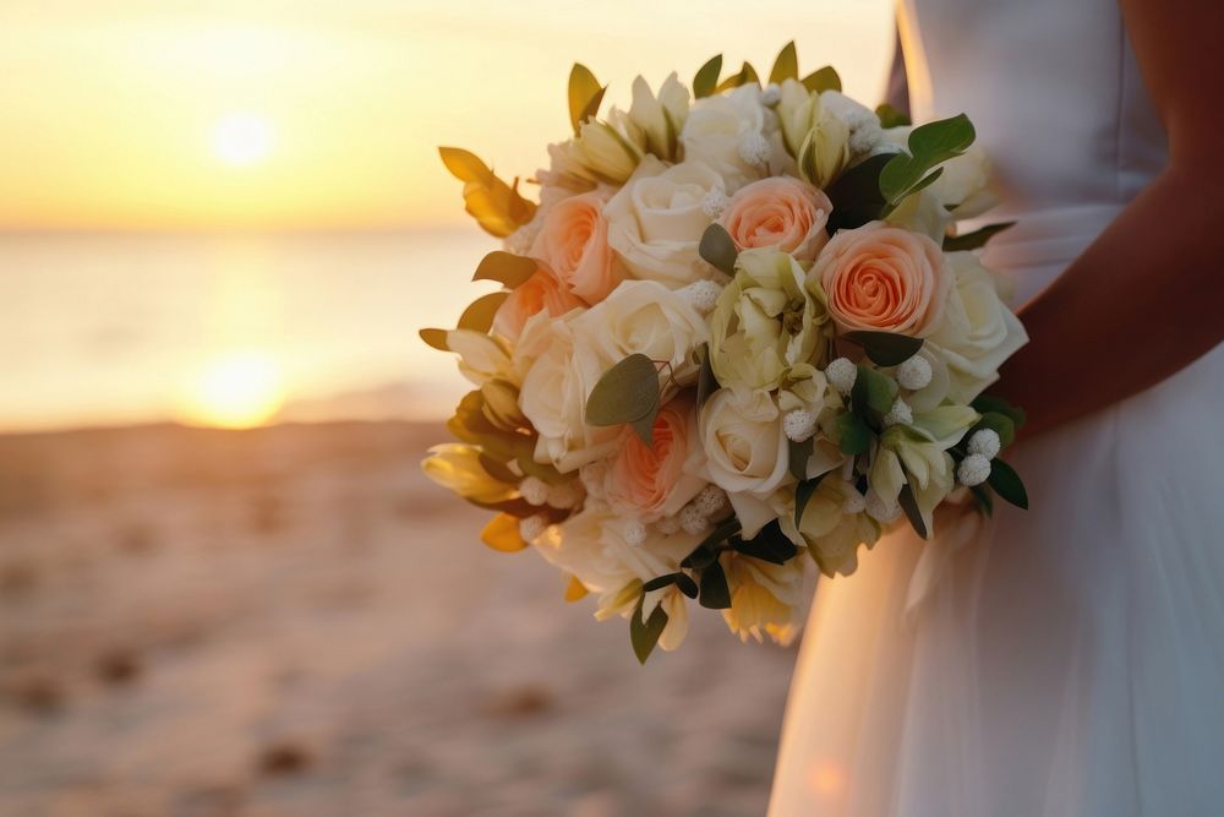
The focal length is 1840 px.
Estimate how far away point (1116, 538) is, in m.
0.90
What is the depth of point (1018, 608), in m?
0.92
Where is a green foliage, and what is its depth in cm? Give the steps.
Position in the image: (924, 157)
Edge pixels: (883, 195), (967, 116)
Size in the image = sqrt((967 - 883)^2 + (195 - 116)^2) = 115 px
True size ≈ 5.1 cm
Distance from the camera = focal length * true size / size in the image = 1840 * 5.1 / 115 = 81.6 cm
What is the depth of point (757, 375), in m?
0.81
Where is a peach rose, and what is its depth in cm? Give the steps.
Position in the image: (883, 279)
Edge pixels: (815, 263), (946, 295)
Size in the image = sqrt((946 - 815)^2 + (295 - 263)^2) = 135 px
True size ≈ 6.0 cm
Distance from the camera = focal length * true size / size in the image = 1840 * 6.0 / 135 = 81.8 cm
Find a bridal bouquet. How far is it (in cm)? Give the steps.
Position in the image: (730, 347)
Edge pixels: (485, 538), (974, 151)
Size in the image = sqrt((974 - 485)^2 + (538 - 151)^2) = 624 px
True size ≈ 29.0 cm
Distance from the camera = focal length * true size / size in the image = 1840 * 29.0 / 624 = 85.5 cm
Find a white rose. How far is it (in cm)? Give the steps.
Position in the image: (559, 392)
Edge pixels: (542, 314), (577, 467)
Size in the image = sqrt((577 - 542)^2 + (467 - 314)^2) = 157 px
True size ≈ 7.4 cm
Distance from the camera = focal length * true size / size in the image = 1840 * 7.4 / 157 = 86.7 cm
